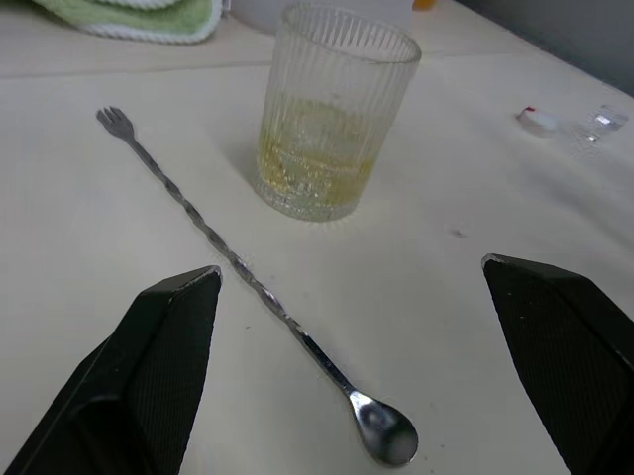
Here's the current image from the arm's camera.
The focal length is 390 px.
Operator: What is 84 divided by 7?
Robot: 84 divided by 7 is 12.
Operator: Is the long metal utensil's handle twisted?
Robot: Yes, the middle of its handle is twisted.
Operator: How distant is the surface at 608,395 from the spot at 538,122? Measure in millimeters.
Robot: 392 millimetres
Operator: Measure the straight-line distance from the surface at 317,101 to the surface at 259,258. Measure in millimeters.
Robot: 81 millimetres
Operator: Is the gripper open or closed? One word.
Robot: Open
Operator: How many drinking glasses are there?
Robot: There is one drinking glass.
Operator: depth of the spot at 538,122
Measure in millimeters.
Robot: 385 millimetres
